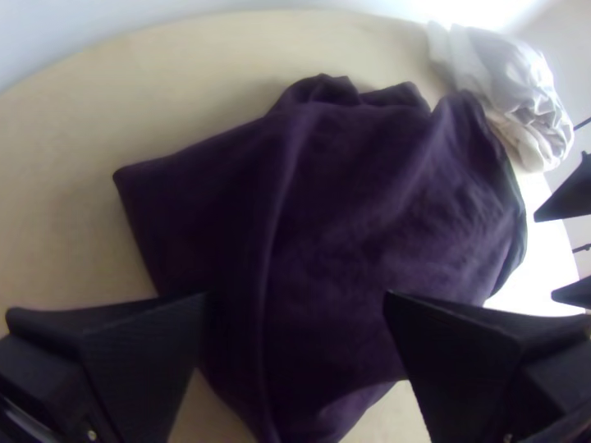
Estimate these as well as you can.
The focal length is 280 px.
Along the camera's viewing axis, the purple-looking cloth @ (353, 205) is 0.129 metres out.
Of the surface at (397, 36) and the surface at (367, 310), nearest the camera position is the surface at (367, 310).
Of the surface at (506, 36) and the surface at (107, 106), the one nearer the lens is the surface at (107, 106).
The range from the camera to the surface at (185, 171) is 0.120 metres.
The surface at (397, 36) and the purple-looking cloth @ (353, 205) sit about 0.350 metres from each other.
The direct distance between the surface at (107, 106) and the surface at (506, 36) works out to 0.541 metres.
